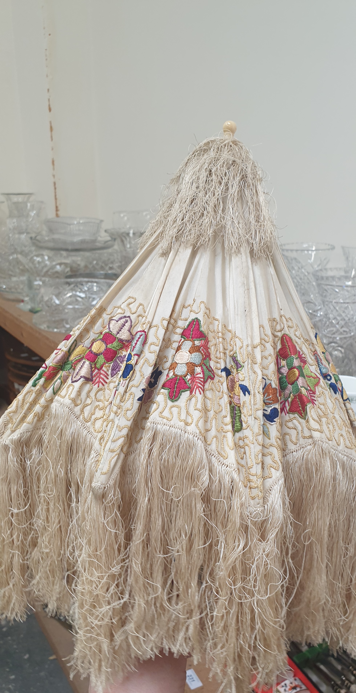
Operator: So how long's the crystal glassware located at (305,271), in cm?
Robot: 15.4 centimeters.
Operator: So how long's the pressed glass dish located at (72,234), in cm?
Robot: 21.3 centimeters.
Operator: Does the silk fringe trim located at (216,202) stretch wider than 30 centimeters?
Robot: No.
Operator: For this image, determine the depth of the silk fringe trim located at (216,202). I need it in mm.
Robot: 766 millimeters.
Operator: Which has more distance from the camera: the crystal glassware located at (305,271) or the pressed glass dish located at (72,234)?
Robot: The pressed glass dish.
